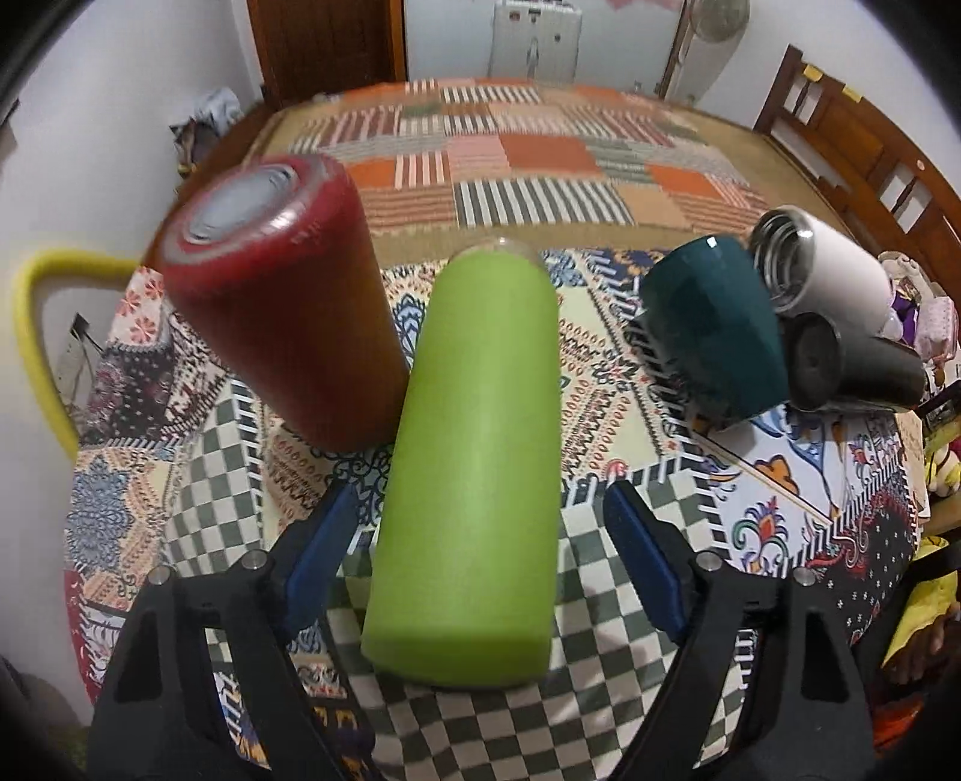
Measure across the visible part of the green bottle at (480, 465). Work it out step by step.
True span: about 5.5 cm
Edges: (393, 453), (560, 477)
Span in the image = sqrt((560 - 393)^2 + (477 - 453)^2) = 169 px
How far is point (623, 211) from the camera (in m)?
0.538
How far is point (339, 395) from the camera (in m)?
0.113
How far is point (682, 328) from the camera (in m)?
0.161
